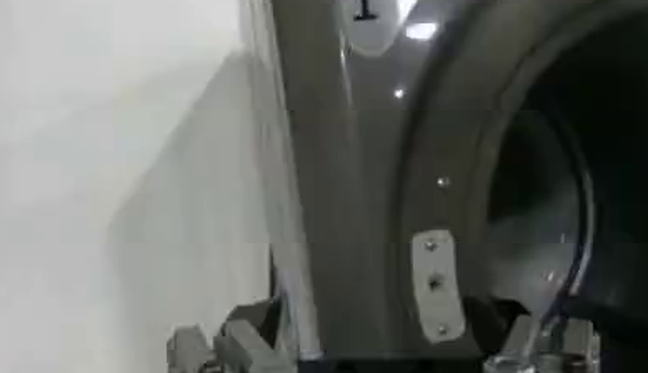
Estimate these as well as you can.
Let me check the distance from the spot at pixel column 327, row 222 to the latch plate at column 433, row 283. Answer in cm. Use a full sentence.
The real-world distance between the spot at pixel column 327, row 222 and the latch plate at column 433, row 283 is approximately 9.7 cm.

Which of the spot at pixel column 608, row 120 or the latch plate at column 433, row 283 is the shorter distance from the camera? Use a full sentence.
For the spot at pixel column 608, row 120 versus the latch plate at column 433, row 283, closer to the camera is the latch plate at column 433, row 283.

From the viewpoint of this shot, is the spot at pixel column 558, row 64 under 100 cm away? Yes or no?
yes

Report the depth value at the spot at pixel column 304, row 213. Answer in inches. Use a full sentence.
Along the camera's viewing axis, the spot at pixel column 304, row 213 is 17.0 in out.

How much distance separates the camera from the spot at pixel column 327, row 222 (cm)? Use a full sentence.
In camera coordinates, the spot at pixel column 327, row 222 has a depth of 42.3 cm.

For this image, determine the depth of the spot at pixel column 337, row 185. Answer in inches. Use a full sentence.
The distance between the lens and the spot at pixel column 337, row 185 is 16.4 in.

